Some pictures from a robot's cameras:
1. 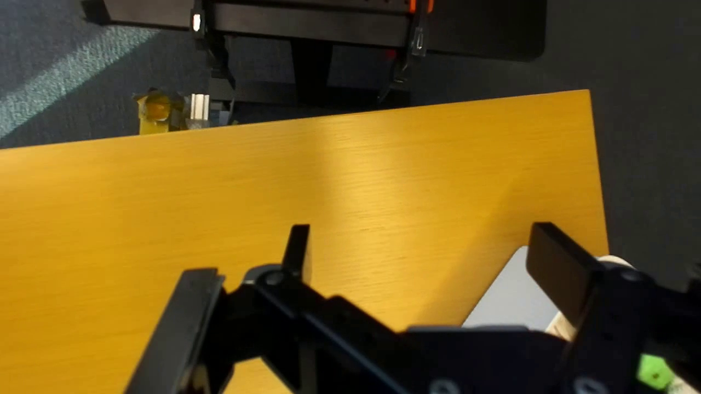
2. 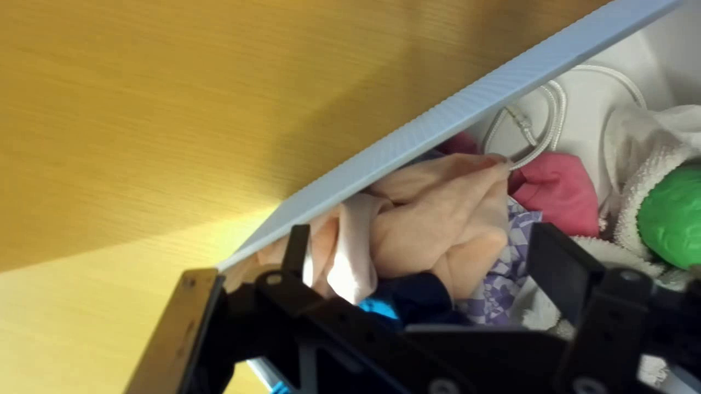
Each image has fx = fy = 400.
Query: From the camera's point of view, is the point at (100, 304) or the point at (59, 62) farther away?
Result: the point at (100, 304)
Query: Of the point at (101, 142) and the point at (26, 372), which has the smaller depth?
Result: the point at (101, 142)
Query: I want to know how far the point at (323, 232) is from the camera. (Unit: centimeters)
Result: 24.1 centimetres
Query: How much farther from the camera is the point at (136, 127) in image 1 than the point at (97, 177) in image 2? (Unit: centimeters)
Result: 77.1 centimetres
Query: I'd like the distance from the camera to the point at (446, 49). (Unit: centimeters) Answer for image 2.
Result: 36.2 centimetres
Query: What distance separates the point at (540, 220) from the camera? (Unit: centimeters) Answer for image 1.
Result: 58.0 centimetres
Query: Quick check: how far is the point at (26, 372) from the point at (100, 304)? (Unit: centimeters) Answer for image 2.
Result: 15.2 centimetres
